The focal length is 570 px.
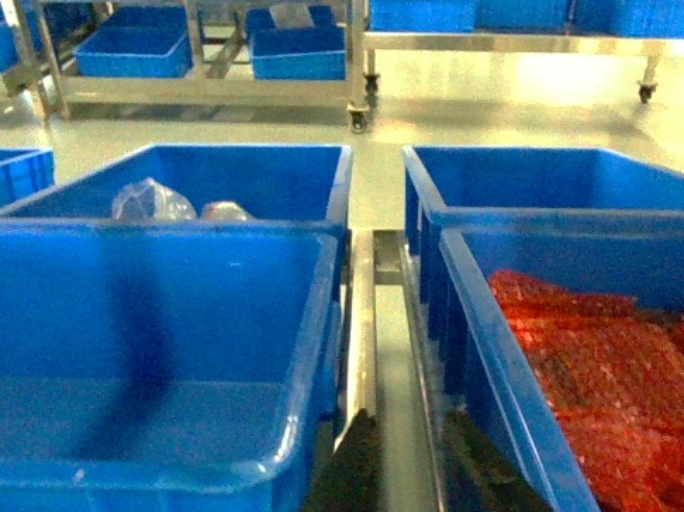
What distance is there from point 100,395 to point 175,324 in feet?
0.345

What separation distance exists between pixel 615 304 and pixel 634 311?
0.024m

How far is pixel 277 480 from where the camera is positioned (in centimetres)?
21.9

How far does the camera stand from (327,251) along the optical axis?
0.474m

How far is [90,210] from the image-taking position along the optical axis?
731 mm

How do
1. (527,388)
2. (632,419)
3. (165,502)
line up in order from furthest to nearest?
(632,419) > (527,388) > (165,502)

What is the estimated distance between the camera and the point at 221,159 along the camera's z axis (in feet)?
3.128

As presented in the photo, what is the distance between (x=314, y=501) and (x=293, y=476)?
0.578 feet

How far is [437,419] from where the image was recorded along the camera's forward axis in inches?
20.65

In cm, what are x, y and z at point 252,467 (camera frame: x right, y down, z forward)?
(-3.5, 8.2, 21.5)

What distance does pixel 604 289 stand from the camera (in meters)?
0.526

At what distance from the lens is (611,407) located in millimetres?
372

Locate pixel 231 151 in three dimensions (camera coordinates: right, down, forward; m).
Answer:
(-0.181, -0.171, 0.950)

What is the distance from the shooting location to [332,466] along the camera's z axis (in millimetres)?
84

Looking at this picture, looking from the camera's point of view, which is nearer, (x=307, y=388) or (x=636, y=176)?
(x=307, y=388)

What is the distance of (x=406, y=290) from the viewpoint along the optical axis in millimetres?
827

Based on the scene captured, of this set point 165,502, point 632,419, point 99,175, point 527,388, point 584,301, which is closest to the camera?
point 165,502

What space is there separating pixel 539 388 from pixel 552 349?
0.183 meters

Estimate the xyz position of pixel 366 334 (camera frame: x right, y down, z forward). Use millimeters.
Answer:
(29, 91, 651)

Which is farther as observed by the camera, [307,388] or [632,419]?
[632,419]

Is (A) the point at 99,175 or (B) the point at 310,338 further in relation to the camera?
(A) the point at 99,175

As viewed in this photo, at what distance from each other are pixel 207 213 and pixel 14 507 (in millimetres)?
666

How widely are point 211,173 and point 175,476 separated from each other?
0.794 m
